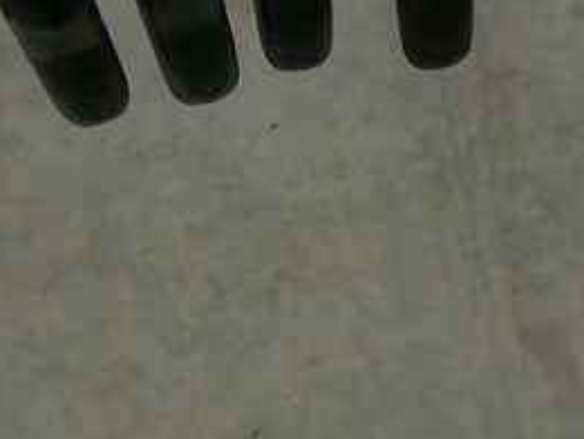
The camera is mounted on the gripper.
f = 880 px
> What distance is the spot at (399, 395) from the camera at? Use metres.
0.673 metres
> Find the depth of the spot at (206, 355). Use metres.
0.661 metres
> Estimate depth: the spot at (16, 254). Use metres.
0.650 metres
